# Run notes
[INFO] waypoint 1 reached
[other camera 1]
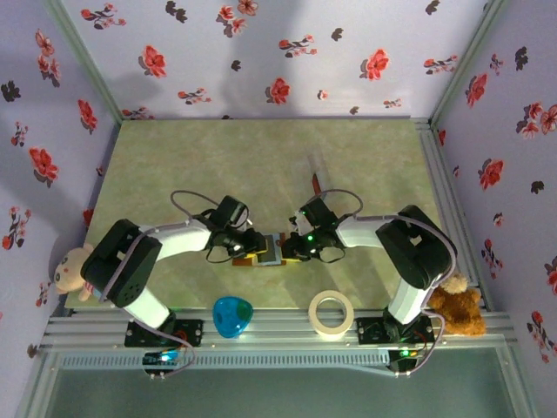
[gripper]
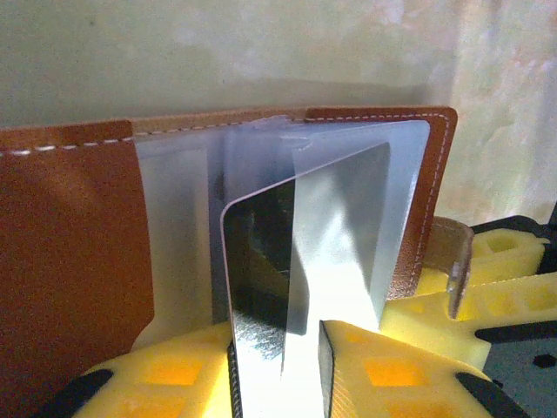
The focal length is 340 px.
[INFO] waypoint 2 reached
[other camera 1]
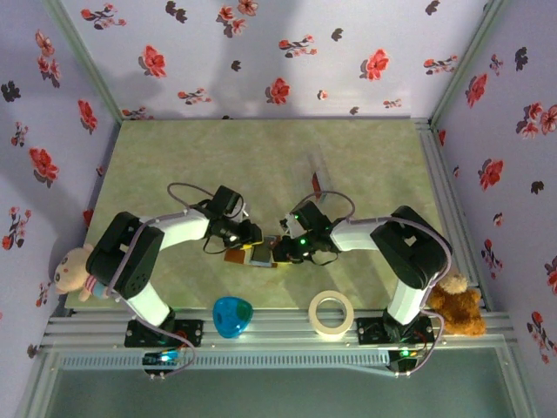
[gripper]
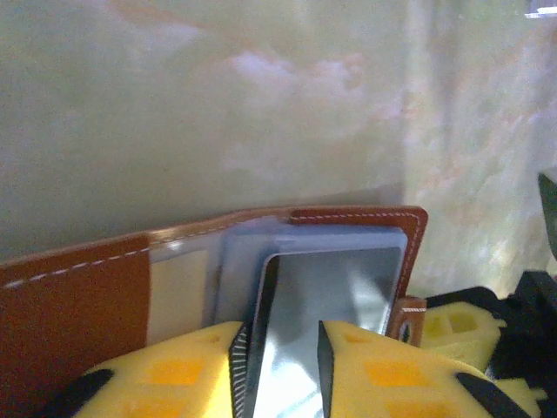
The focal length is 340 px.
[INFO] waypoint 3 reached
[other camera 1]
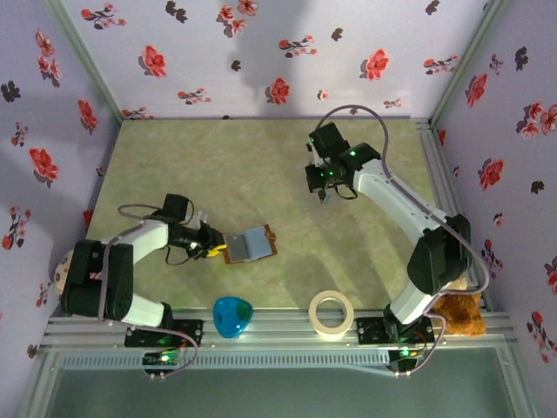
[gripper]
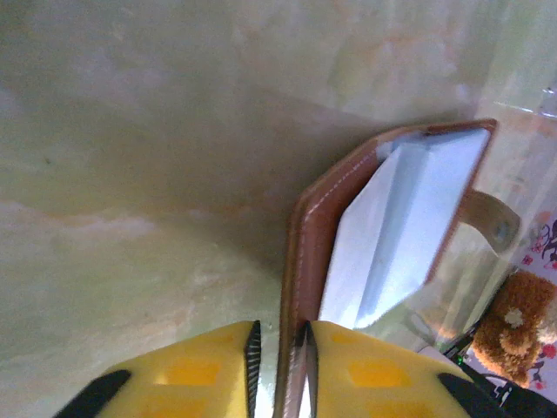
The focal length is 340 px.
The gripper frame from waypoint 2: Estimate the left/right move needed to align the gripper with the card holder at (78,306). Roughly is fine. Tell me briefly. Should be 4 cm left.
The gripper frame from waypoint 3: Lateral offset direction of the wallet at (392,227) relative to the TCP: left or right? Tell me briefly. Right, judging by the image.
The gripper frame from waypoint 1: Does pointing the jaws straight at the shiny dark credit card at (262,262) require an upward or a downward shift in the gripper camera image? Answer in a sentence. The gripper should go up.
